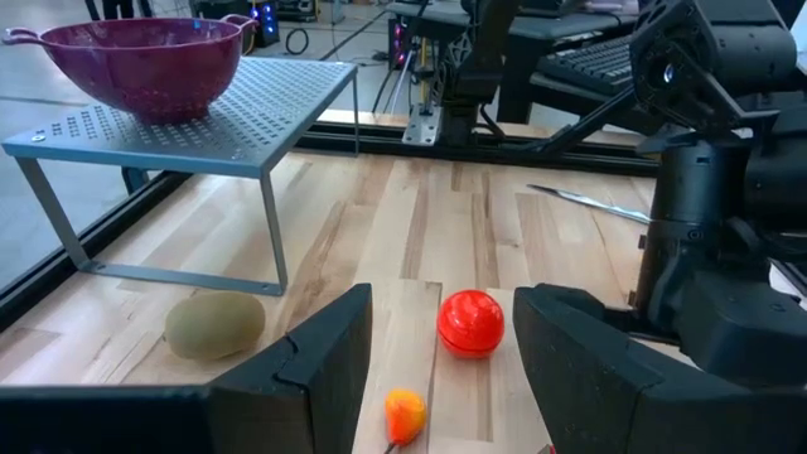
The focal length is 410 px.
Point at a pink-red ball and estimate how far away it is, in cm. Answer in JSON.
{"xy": [470, 323], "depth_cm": 31.4}
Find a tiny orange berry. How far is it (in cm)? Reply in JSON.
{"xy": [404, 413], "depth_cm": 26.6}
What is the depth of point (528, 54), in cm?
81.1
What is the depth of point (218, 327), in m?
0.30
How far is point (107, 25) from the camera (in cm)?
37.0
